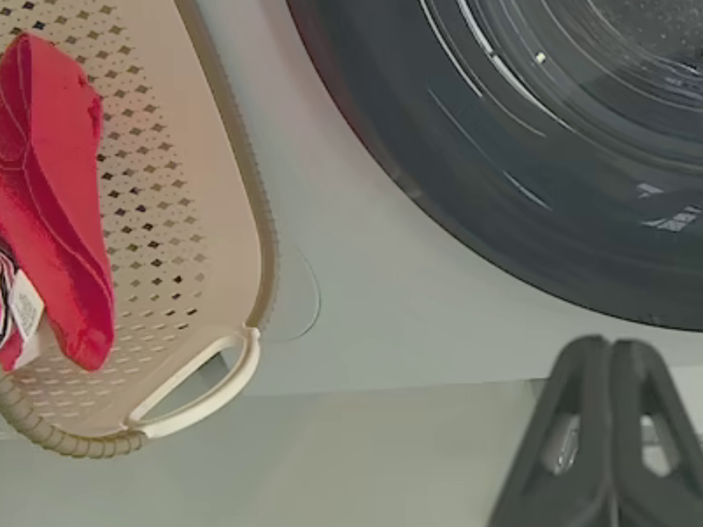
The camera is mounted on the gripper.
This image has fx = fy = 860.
### Looking at this photo, would you say the surface at column 235, row 35 is nearer to the camera than the surface at column 346, row 351?
[1] Yes [2] No
[1]

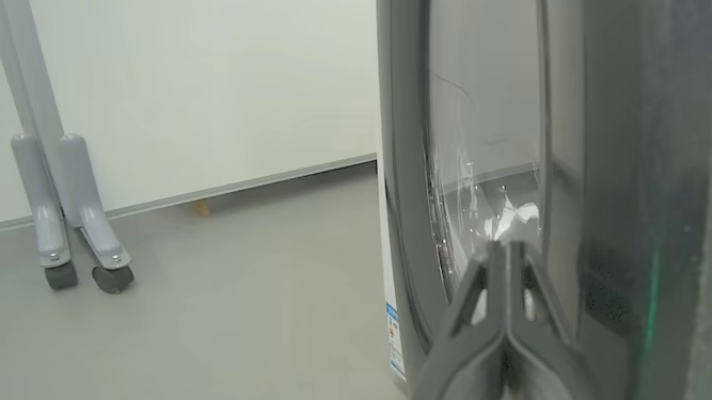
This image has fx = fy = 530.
### Looking at this photo, would you say the surface at column 370, row 344 is nearer to the camera than the surface at column 241, row 29?
[1] No [2] Yes
[2]

